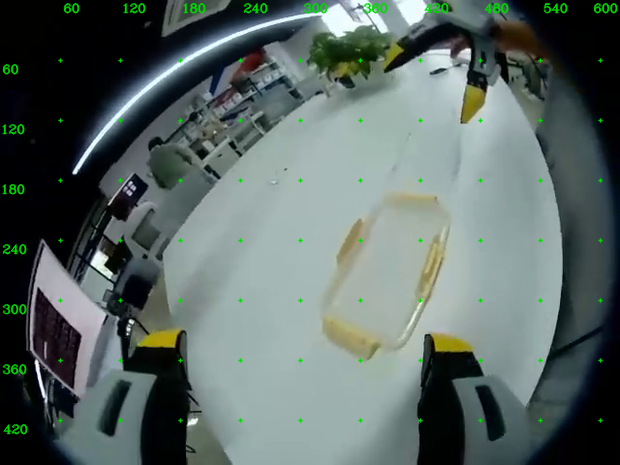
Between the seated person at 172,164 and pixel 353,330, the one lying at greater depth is the seated person at 172,164.
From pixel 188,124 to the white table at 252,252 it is 5.47 m.
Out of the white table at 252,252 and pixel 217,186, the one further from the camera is pixel 217,186.
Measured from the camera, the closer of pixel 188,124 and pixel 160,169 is pixel 160,169.
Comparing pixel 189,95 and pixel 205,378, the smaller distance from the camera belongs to pixel 205,378.
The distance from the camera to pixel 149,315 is 2.57 m.
